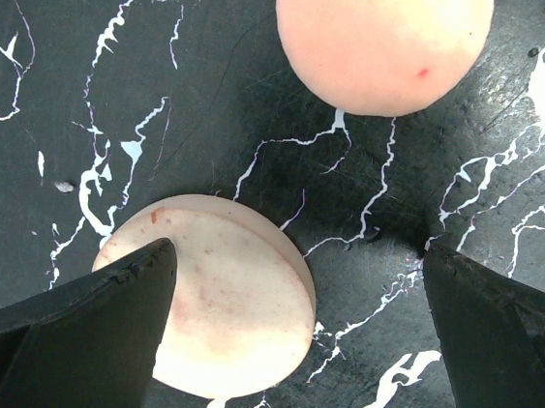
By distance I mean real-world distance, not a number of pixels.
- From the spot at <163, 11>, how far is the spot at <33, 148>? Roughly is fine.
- 75 millimeters.
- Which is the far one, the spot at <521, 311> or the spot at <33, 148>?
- The spot at <33, 148>.
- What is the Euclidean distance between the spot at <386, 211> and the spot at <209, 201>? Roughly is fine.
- 63 millimeters.
